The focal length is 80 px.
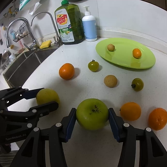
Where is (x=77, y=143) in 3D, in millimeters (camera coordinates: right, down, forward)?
(-13, 102, 108)

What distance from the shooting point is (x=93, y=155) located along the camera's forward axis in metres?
0.089

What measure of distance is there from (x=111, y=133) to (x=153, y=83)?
0.539ft

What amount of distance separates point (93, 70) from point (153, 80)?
170 mm

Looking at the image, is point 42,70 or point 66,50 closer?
point 42,70

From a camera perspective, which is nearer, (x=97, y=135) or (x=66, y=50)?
(x=97, y=135)

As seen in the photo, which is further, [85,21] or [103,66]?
[85,21]

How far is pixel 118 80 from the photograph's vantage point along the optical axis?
0.568ft

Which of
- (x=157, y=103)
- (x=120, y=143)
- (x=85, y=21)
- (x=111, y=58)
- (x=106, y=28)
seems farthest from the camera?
(x=106, y=28)

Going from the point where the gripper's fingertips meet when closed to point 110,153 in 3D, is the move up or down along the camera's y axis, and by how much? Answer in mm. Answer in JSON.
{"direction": "down", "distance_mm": 69}

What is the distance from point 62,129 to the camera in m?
0.069

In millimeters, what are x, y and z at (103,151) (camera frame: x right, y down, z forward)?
(29, 110, 90)

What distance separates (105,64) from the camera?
21.9 centimetres

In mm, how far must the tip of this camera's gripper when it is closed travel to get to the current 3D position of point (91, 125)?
39

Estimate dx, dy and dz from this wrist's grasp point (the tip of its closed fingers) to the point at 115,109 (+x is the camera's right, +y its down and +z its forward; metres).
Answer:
(0.044, 0.004, 0.008)

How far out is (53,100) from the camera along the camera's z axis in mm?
137

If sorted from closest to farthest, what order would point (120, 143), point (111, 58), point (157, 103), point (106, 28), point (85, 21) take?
point (120, 143), point (157, 103), point (111, 58), point (85, 21), point (106, 28)

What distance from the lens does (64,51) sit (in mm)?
327

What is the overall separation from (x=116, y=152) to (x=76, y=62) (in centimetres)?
25.8

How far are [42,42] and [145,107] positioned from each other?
69.9cm

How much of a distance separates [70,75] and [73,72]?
11mm

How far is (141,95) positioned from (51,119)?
201 millimetres

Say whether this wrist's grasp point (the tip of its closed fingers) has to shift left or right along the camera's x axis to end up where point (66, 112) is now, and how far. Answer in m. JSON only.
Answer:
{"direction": "left", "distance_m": 0.049}

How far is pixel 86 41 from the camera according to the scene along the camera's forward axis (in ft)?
1.193

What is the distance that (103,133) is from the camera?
0.112 m

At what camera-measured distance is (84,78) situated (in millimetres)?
197

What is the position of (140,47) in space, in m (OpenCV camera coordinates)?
(0.227, -0.156, 0.240)
